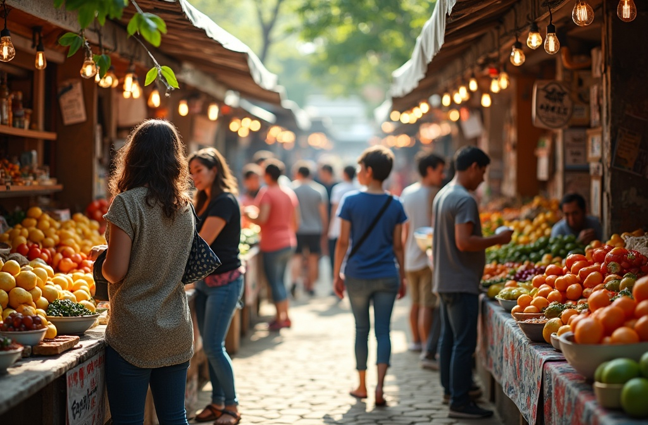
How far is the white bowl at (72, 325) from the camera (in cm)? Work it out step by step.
Edge pixels: (46, 317), (99, 315)
True size ≈ 29.8 cm
Apparent size = sqrt((99 - 46)^2 + (317 - 315)^2) = 53 px
Focal length ≈ 750 px
Depth = focal length * true size / apparent size = 750 * 29.8 / 53 = 421.7 cm
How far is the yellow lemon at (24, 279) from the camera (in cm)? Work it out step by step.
Edge pixels: (15, 280), (36, 280)
True size ≈ 12.6 cm
Apparent size = 36 - 15 = 21 px
Depth = focal length * true size / apparent size = 750 * 12.6 / 21 = 450.0 cm
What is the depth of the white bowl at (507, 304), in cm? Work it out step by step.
Edge pixels: (495, 298), (516, 302)
True size ≈ 15.7 cm
Apparent size = sqrt((516 - 495)^2 + (302 - 298)^2) = 21 px
Depth = focal length * true size / apparent size = 750 * 15.7 / 21 = 560.7 cm
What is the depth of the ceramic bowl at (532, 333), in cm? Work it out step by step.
Edge pixels: (516, 322), (545, 322)
True size ≈ 17.1 cm
Apparent size = 545 - 516 = 29 px
Depth = focal length * true size / apparent size = 750 * 17.1 / 29 = 442.2 cm
